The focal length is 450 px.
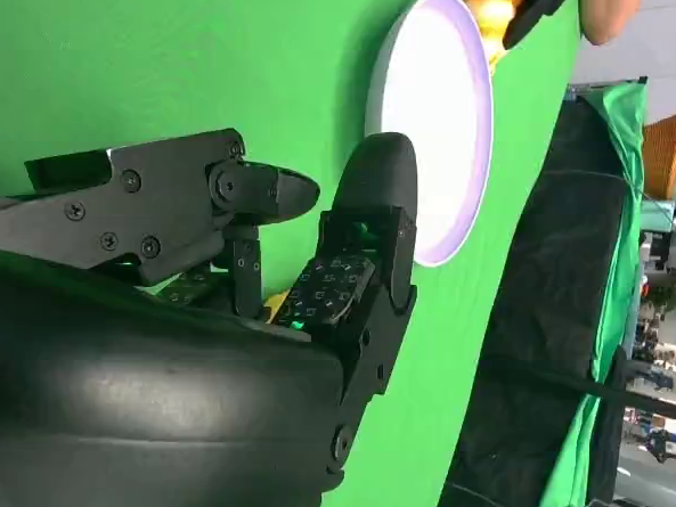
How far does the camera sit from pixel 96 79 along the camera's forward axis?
0.163 m

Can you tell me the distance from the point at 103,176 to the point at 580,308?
1224mm

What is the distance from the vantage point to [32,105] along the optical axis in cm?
14.9

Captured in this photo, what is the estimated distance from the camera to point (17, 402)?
47 millimetres

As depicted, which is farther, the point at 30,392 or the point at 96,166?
the point at 96,166

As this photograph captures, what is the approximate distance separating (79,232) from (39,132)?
0.100m

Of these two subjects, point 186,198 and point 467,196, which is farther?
point 467,196

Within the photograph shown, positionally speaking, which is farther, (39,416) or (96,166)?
(96,166)

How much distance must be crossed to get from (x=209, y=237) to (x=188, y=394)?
0.186ft

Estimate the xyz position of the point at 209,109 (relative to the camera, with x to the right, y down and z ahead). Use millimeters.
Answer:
(-59, -66, 206)

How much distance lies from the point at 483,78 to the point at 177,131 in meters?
0.297

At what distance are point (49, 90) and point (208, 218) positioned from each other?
3.69 inches

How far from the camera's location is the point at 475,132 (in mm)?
419

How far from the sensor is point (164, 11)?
0.180 m

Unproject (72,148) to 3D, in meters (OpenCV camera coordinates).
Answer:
(-0.096, -0.038, 0.161)

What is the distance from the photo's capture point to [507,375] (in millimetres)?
1108

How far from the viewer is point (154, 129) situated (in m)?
0.185

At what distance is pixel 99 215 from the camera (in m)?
0.081

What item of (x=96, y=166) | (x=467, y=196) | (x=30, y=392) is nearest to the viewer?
(x=30, y=392)

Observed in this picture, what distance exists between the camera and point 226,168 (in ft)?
0.360

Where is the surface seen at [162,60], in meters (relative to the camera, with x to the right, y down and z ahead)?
(-0.072, -0.079, 0.183)

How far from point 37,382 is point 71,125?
141mm

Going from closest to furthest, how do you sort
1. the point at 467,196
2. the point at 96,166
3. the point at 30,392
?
the point at 30,392 < the point at 96,166 < the point at 467,196
